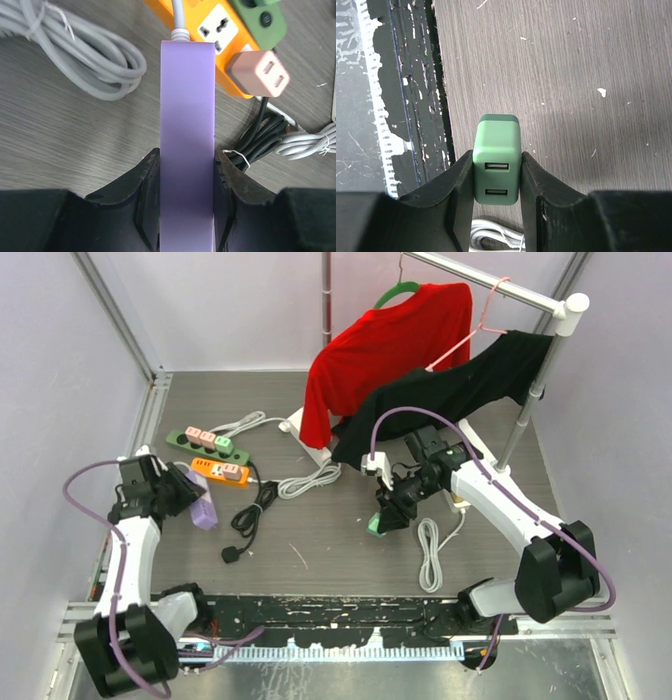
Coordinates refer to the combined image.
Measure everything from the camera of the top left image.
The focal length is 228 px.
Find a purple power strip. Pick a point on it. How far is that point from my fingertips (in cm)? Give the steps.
Where the fingertips would meet: pixel (185, 154), depth ≈ 14.9 cm
Purple power strip: pixel (186, 89), depth ≈ 12.3 cm
Forward = object depth - fingertip depth = 12.3 - 14.9 = -2.6 cm
Right of the fingertips ≈ 0.1 cm
Down from the fingertips ≈ -3.8 cm
Total distance = √(forward² + right² + down²) = √((-2.6)² + 0.1² + (-3.8)²) = 4.6 cm
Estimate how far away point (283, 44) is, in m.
0.293
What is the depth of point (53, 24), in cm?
15.9
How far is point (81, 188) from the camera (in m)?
0.222
